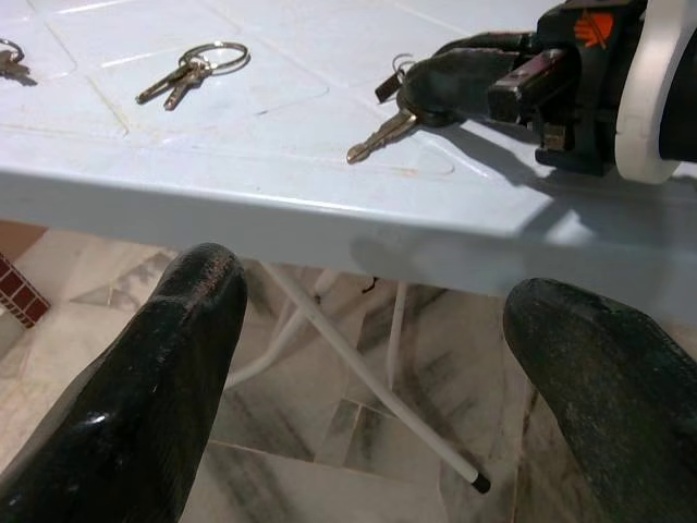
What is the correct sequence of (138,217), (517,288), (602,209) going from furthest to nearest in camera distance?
(138,217), (602,209), (517,288)

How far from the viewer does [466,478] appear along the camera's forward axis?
791 millimetres

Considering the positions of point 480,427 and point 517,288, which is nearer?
point 517,288

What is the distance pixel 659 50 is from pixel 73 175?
0.802 feet

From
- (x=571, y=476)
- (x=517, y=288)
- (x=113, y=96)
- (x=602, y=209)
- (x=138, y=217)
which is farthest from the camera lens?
(x=571, y=476)

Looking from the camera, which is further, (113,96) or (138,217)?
(113,96)

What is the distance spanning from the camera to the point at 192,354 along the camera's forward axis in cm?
6.9

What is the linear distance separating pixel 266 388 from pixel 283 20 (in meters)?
0.73

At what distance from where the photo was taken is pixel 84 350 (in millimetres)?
964

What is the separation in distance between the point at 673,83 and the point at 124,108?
263 millimetres

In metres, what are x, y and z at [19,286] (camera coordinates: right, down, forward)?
(-0.719, 0.057, 0.957)

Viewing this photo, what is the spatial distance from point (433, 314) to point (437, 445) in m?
0.29

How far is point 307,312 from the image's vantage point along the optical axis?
60.3 centimetres

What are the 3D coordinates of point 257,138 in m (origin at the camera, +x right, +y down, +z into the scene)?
(-0.049, -0.063, 0.230)

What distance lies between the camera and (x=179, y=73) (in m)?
0.27

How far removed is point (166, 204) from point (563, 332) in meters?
0.19

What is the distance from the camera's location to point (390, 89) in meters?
0.25

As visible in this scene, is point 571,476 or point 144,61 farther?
point 571,476

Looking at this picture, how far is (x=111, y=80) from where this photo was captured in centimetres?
28.1

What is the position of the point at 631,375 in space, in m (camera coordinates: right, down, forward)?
(0.041, 0.017, 0.064)

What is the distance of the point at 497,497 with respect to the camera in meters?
0.79

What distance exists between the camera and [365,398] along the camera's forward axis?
34.90 inches

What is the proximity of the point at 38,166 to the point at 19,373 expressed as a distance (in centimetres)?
93.9
